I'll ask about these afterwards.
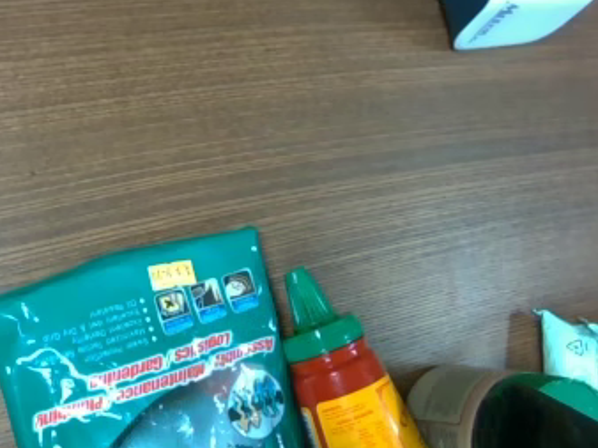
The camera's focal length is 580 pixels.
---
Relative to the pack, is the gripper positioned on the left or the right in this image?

right

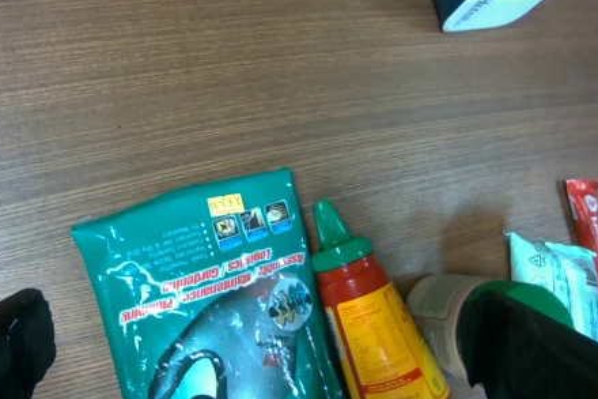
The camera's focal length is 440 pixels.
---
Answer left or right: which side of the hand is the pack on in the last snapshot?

left

